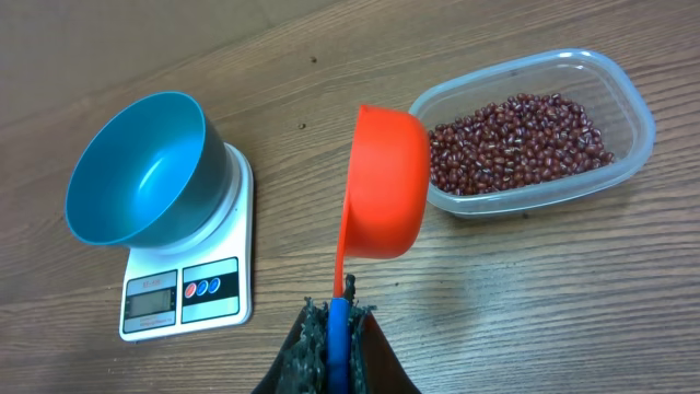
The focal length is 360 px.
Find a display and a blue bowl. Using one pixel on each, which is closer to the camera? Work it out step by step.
Display: at (151, 302), depth ≈ 36.7 cm
Blue bowl: at (149, 180), depth ≈ 41.6 cm
Depths: 36.7 < 41.6
Closer: display
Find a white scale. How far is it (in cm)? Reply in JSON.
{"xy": [186, 291], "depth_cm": 35.8}
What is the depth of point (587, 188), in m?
0.229
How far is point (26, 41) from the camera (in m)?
0.544
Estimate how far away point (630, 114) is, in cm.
23.9
